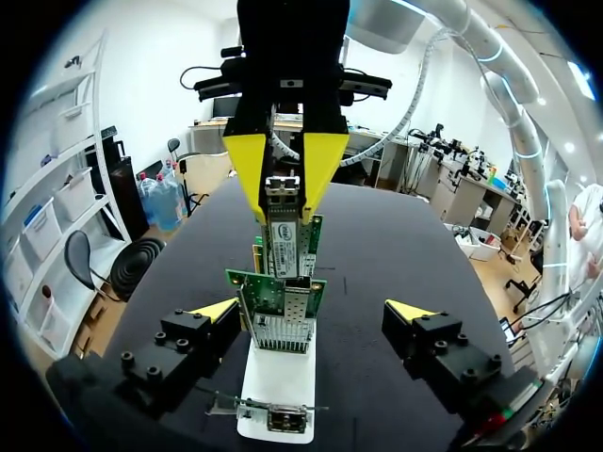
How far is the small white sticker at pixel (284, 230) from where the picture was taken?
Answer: 10.6 cm
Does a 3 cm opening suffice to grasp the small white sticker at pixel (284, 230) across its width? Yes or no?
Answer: yes
